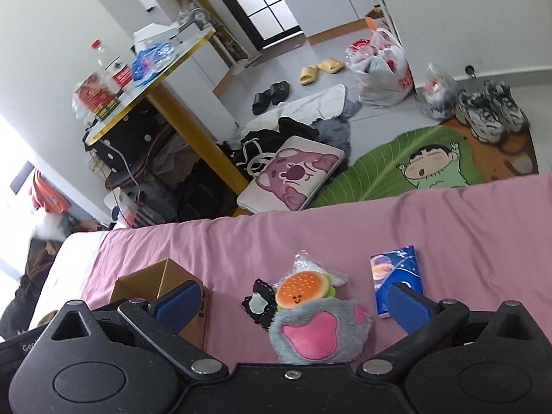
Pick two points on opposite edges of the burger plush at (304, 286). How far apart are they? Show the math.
Real size ≈ 6.0 cm
Edges: (275, 295), (330, 280)
Size in pixels = sqrt((330 - 275)^2 + (295 - 280)^2) = 57 px
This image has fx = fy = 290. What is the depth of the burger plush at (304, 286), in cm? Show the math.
Distance from the camera = focal length * real size / size in pixels = 290 * 6.0 / 57 = 30.5 cm
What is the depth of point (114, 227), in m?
1.276
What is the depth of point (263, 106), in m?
1.770
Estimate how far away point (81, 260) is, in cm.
81.2
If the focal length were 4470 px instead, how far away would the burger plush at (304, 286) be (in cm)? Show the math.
Distance from the camera = focal length * real size / size in pixels = 4470 * 6.0 / 57 = 470.5 cm
